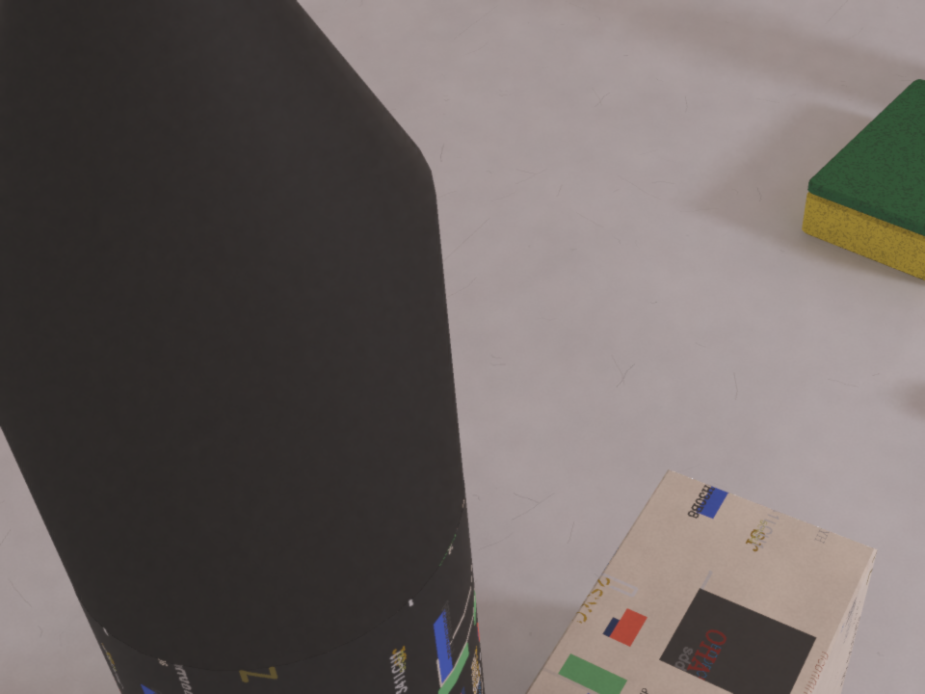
Q: In the actual world, point x=367, y=621 is how far from point x=308, y=296? Tell me briefly.
A: Roughly 80 mm.
Q: What distance is point x=43, y=238 from the camera at? Tell me briefly.
A: Maybe 189 mm.
Q: please estimate depth for point x=668, y=472
Tell me briefly.
A: Its depth is about 377 mm.
Q: What's the depth to point x=308, y=296? Tell me briefly.
A: 195 mm.
Q: Tell which is farther away: point x=483, y=616 or point x=674, y=600. Tell me briefly.
A: Probably point x=483, y=616.
